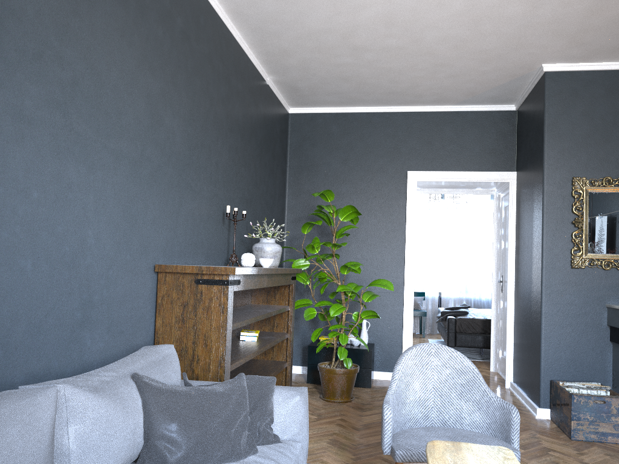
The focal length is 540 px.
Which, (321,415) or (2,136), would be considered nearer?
(2,136)

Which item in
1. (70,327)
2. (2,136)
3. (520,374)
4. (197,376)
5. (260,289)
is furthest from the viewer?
(520,374)

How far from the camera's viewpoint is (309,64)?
481 centimetres

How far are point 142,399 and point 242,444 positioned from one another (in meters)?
0.43

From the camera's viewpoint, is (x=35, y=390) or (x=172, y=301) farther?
(x=172, y=301)

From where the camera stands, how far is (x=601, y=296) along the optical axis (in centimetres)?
445

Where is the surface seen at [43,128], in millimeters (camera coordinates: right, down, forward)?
(-989, -415, 1991)

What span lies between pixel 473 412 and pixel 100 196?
206 centimetres

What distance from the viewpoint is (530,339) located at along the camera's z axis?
487cm

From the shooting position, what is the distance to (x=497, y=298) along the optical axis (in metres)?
6.53

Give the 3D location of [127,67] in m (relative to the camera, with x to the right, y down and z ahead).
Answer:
(-0.88, -0.84, 2.58)

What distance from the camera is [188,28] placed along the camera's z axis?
3280mm

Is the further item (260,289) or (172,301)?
(260,289)

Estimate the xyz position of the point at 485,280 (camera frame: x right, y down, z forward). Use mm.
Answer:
(3288, 748, 10002)

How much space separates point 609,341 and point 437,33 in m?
2.86

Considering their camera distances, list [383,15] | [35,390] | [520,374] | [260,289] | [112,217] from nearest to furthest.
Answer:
[35,390] < [112,217] < [383,15] < [260,289] < [520,374]

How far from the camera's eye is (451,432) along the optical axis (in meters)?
2.58

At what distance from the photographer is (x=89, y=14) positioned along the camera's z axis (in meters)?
2.26

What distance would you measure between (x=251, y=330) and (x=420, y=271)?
6.64m

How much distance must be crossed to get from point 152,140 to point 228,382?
1359 mm

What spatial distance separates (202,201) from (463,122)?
3.43 m

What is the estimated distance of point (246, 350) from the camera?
3.57 meters

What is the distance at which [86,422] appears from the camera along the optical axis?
1.73 meters
